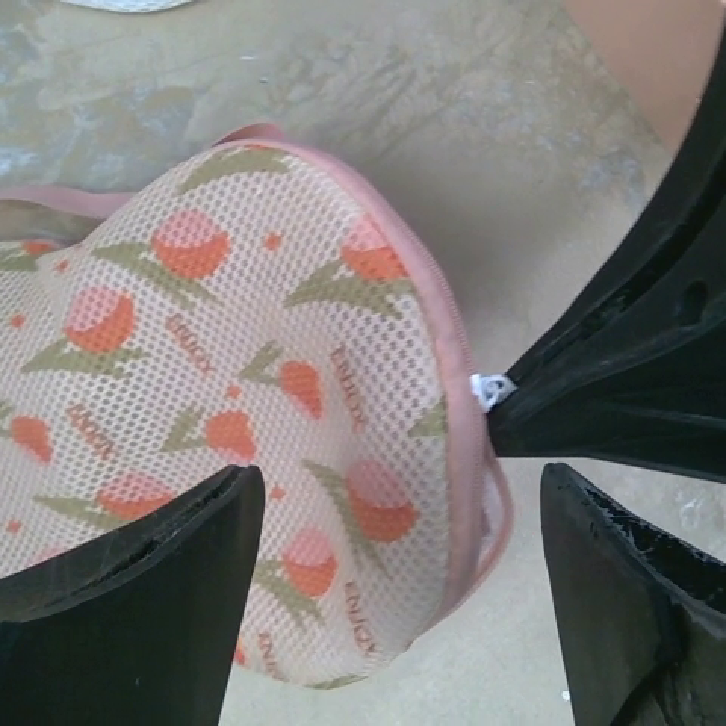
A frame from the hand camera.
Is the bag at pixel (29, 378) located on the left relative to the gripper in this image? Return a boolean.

True

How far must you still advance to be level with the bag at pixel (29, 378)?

Close to 7.1 cm.

